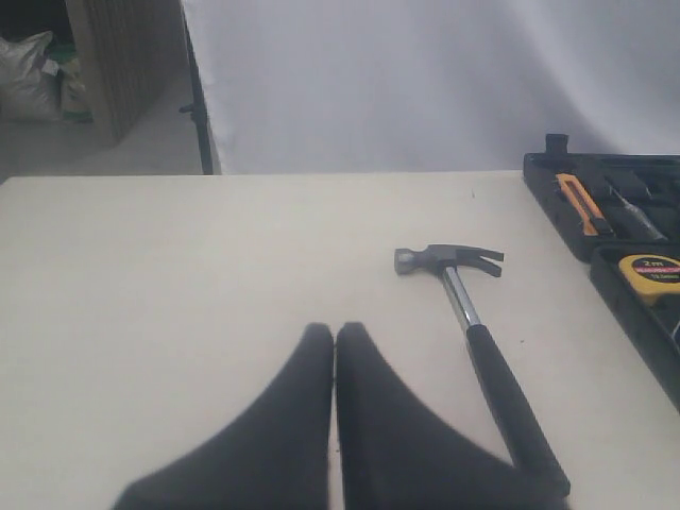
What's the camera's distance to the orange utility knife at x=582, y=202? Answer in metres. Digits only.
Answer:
0.538
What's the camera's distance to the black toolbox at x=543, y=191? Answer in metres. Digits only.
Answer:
0.593
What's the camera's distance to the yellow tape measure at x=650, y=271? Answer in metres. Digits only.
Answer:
0.430
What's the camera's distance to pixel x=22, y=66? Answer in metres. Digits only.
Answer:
2.268
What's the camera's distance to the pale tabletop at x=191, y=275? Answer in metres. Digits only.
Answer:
0.482
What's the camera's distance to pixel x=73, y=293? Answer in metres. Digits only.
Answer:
0.459
